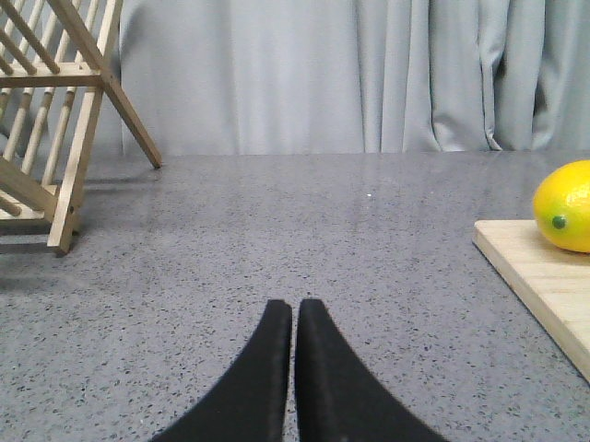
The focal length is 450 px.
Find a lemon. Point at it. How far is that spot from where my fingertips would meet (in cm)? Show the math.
Where the fingertips would meet: at (293, 331), depth ≈ 11.6 cm
Lemon: at (565, 206), depth ≈ 30.3 cm
Forward = object depth - fingertip depth = 30.3 - 11.6 = 18.7 cm
Right of the fingertips ≈ 17.9 cm
Down from the fingertips ≈ -3.0 cm
Total distance = √(forward² + right² + down²) = √(18.7² + 17.9² + (-3.0)²) = 26.1 cm
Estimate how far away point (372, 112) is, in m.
0.70
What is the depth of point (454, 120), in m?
0.69
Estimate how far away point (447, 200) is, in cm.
50.0
